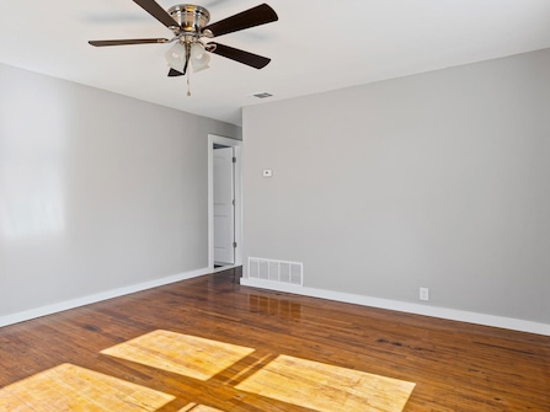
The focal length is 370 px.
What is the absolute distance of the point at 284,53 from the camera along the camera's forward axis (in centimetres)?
336

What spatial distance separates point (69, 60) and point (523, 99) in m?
4.15

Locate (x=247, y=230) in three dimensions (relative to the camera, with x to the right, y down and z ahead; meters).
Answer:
(-0.40, 0.34, 5.20)

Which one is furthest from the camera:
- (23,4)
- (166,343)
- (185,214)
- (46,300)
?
(185,214)

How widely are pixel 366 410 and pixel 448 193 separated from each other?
8.09 ft

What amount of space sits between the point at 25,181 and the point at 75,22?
5.85ft

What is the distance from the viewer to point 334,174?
15.0 feet

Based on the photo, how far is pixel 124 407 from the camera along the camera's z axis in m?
2.12

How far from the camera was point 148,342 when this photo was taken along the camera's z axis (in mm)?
3086

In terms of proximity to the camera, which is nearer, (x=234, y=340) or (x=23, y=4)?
(x=23, y=4)

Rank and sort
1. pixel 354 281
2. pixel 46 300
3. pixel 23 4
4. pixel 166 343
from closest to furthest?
pixel 23 4, pixel 166 343, pixel 46 300, pixel 354 281

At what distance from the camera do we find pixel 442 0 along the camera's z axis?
2611 mm

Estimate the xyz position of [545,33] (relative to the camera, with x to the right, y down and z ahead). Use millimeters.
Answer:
(2103, -1358, 3254)

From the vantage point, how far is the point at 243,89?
4373 millimetres

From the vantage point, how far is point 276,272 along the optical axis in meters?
5.02

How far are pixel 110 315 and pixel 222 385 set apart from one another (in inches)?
74.6

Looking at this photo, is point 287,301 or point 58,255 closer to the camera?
point 58,255

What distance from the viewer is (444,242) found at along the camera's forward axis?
3987 millimetres

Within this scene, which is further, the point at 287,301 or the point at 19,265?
the point at 287,301

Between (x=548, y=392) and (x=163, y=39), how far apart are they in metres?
3.32

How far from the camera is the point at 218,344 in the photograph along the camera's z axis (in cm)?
311

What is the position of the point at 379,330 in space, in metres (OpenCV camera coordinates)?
(0.94, 1.14, 3.60)

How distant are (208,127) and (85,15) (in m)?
3.51
